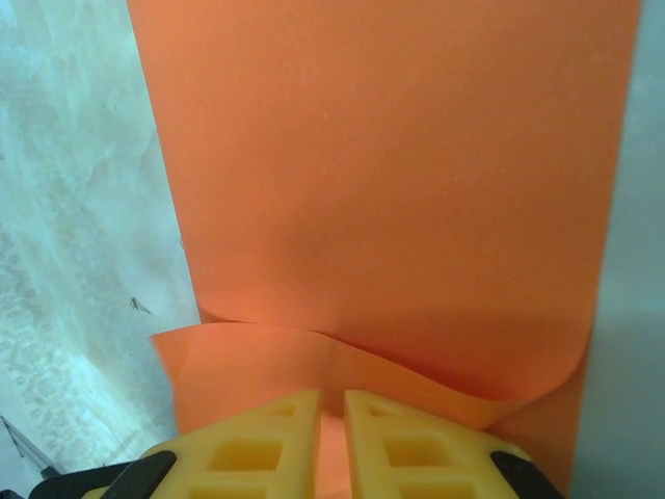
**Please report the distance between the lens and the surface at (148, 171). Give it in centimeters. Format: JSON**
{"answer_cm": 10.9}

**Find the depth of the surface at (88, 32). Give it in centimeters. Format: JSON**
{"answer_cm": 10.4}

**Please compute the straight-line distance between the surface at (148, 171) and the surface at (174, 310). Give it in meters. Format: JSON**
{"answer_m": 0.044}

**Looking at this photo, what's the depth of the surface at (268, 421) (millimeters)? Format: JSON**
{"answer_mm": 73}

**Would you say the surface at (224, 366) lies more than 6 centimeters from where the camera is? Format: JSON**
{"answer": true}

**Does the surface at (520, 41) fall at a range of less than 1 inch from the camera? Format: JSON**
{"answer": false}

